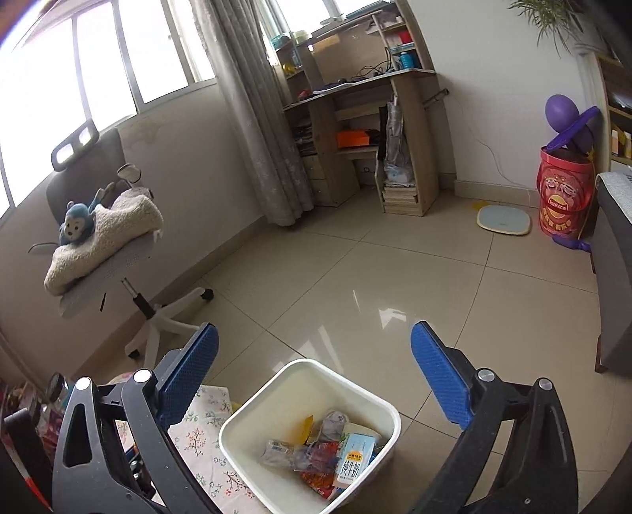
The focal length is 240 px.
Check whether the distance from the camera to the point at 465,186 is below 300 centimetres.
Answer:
yes
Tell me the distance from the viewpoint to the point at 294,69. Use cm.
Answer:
135.8 centimetres
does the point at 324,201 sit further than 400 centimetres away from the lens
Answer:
no
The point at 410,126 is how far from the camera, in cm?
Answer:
91.6 centimetres
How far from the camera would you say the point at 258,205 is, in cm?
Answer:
158.5 centimetres
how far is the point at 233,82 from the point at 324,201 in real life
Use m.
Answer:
0.943 metres
